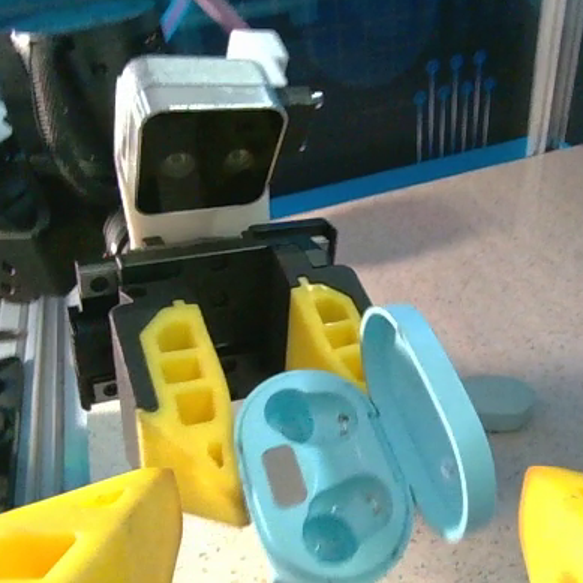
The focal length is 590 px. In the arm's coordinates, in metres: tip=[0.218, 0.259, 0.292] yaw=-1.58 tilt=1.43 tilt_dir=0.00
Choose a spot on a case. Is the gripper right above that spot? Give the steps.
Case: pixel (316, 490)
Where the gripper would land: below the image
Gap right in the image ≈ -0.010 m
Gap up in the image ≈ 0.032 m
Image right, in the arm's axes = (cos(yaw), sin(yaw)) = (cos(-1.58), sin(-1.58)) = (-0.009, -1.000)
Image up, in the arm's axes = (-sin(yaw), cos(yaw)) = (1.000, -0.009)
Move = gap right · image right + gap up · image up = -0.010 · (-0.009, -1.000) + 0.032 · (1.000, -0.009) = (0.032, 0.010) m
Goal = tip + move = (0.218, 0.259) + (0.032, 0.010) = (0.250, 0.269) m
Distance to move = √(0.032² + 0.010²) = 0.034 m
Lined up (within 0.02 m)? 0.034 ≥ 0.02, so no
